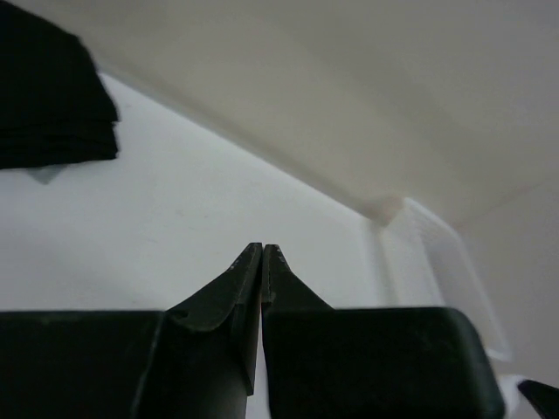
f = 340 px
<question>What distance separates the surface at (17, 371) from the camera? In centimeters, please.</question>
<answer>3.0 centimeters</answer>
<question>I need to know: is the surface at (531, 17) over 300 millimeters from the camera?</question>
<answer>Yes</answer>
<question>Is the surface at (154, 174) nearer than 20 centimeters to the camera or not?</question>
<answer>No</answer>
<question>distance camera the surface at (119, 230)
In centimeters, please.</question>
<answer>41.8 centimeters</answer>
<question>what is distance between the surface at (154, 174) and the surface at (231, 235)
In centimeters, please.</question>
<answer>14.7 centimeters</answer>
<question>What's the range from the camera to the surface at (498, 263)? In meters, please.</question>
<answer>0.813 meters</answer>
